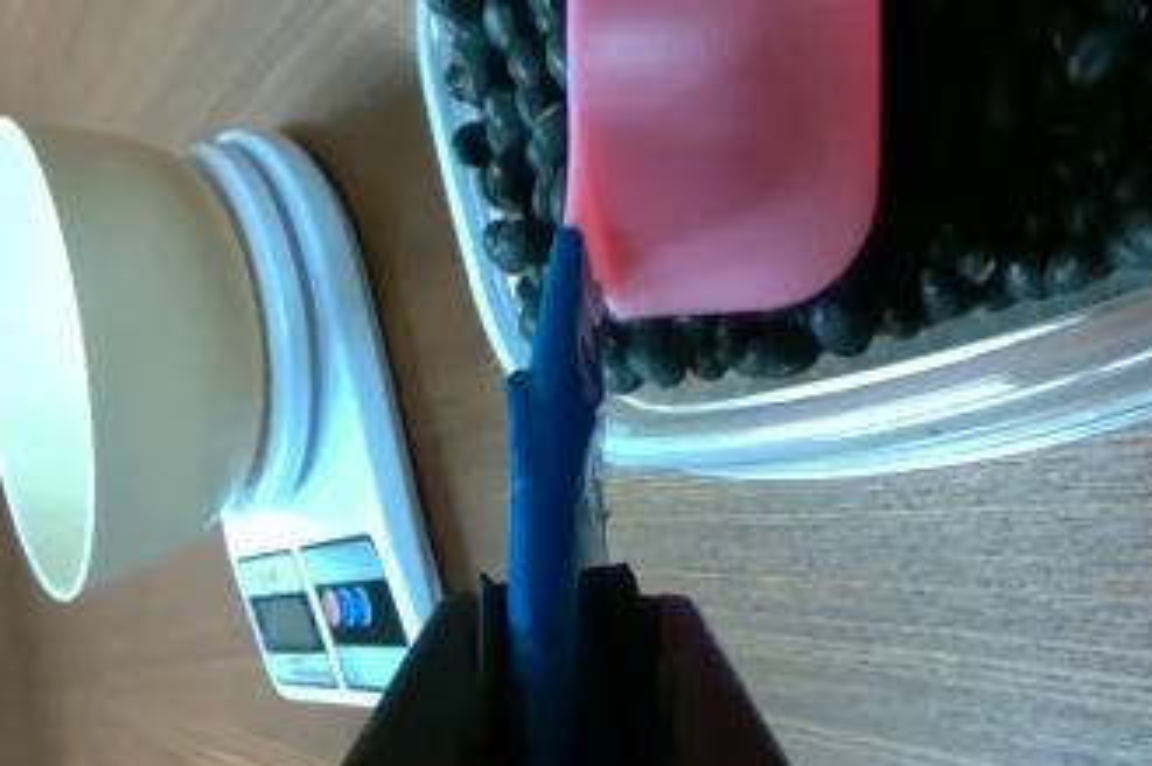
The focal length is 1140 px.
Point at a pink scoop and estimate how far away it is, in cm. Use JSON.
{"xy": [723, 82], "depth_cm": 12.4}
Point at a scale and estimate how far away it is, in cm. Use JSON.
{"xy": [327, 540], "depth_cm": 40.1}
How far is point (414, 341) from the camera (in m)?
0.38
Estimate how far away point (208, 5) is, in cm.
49.3
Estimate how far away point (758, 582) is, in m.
0.26
